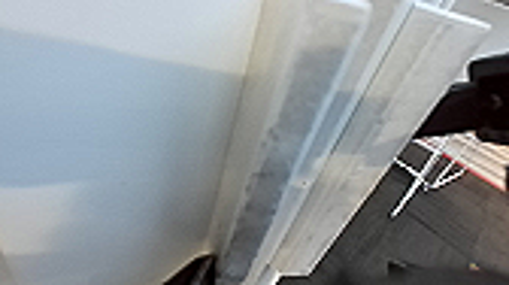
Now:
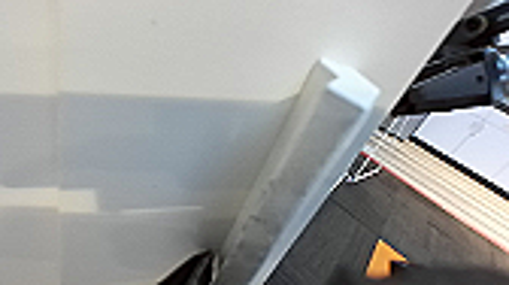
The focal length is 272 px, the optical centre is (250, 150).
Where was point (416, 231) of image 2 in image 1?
out of view
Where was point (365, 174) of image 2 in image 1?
[446, 179]
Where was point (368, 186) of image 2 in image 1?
[450, 193]
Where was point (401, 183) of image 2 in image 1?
[494, 189]
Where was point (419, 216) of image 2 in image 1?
out of view
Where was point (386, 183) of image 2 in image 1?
[473, 189]
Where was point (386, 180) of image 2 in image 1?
[472, 185]
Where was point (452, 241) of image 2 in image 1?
out of view
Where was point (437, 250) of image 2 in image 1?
out of view
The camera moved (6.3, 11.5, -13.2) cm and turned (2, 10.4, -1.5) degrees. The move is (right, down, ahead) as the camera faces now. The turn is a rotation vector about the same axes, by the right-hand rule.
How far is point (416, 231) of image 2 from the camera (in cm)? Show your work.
Match in image 1: out of view, so can't triangulate
Depth by eye ≈ 200.2 cm
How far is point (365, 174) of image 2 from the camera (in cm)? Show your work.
Match in image 1: (446, 179)
Lens distortion: small
Corrected for the turn = (446, 179) rotated by (-2, -10.4, 1.5) degrees = (379, 189)
Disparity in y = 189 - 174 = 15 px
Pixels from centre = 189 - 150 = 39 px
Depth = (focal length × move down - pixels from centre × move ahead) / disparity = (272 × 11.5 - 39 × (-13.2)) / 15 = (3128 - (-514.8)) / 15 = 3642.8 / 15 = 242.9 cm
